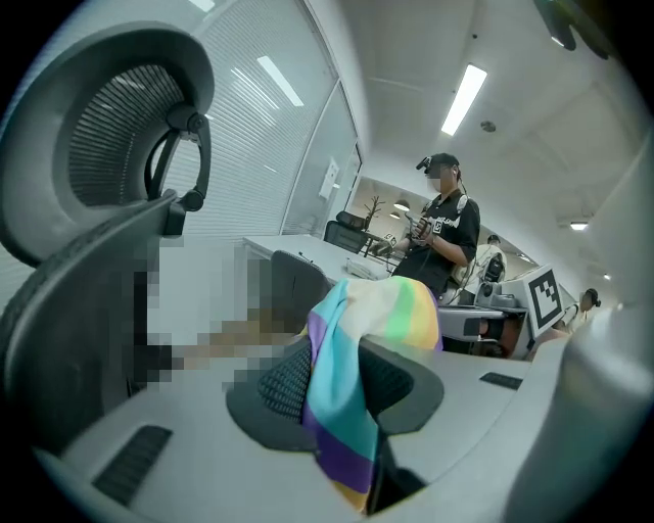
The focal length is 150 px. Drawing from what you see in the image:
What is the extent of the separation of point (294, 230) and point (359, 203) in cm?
287.1

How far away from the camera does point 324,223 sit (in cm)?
217.9

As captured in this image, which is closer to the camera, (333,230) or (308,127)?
(308,127)

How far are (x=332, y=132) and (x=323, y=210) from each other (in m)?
0.933

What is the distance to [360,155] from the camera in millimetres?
2352

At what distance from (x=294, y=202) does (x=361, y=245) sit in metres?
0.861

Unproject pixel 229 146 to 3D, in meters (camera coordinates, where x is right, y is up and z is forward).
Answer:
(-0.481, 0.560, 0.574)

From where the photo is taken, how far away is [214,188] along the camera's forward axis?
61.7 cm

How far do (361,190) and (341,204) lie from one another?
1475 mm

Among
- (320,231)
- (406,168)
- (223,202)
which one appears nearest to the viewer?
(223,202)

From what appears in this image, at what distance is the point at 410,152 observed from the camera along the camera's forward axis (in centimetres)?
245.3

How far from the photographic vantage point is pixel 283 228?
51.34 inches

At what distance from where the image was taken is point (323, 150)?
130.9 cm

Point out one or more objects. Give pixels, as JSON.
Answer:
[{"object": "clothing", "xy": [358, 399]}]

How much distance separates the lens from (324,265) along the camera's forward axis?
3.060 feet

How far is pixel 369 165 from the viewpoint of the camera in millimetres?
2776

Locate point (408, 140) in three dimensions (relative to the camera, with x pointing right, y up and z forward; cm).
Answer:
(158.6, 239.4, 239.0)

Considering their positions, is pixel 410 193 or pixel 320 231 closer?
pixel 320 231
